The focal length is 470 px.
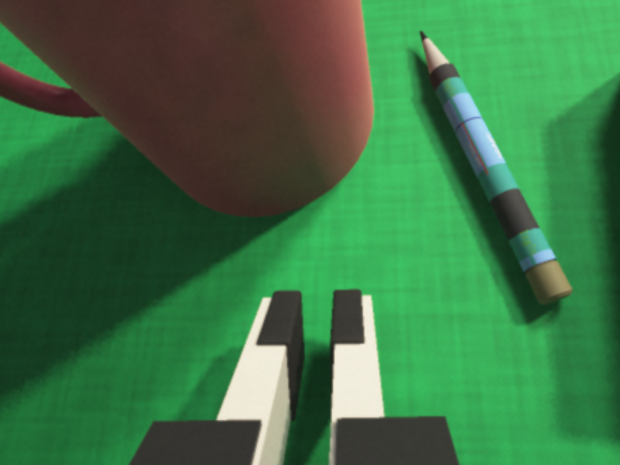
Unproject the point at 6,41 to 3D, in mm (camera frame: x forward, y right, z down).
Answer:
(225, -139, -88)

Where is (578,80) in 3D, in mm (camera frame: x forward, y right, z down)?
(162, 98, -55)

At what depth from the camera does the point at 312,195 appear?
0.535 ft

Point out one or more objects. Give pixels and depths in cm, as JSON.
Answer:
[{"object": "mug", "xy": [170, 23], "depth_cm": 8.4}, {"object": "pen", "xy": [496, 180], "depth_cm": 14.6}]

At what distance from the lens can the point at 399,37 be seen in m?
0.184

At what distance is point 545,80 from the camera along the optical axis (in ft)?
0.541

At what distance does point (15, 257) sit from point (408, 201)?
14.6cm

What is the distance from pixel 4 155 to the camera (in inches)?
7.94

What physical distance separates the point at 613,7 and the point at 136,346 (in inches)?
8.44

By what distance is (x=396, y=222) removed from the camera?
0.159 metres

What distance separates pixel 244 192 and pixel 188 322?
0.159 feet

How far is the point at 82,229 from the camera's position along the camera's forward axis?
0.182 metres

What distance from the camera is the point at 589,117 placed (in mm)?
157

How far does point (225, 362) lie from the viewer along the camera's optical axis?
0.509 feet
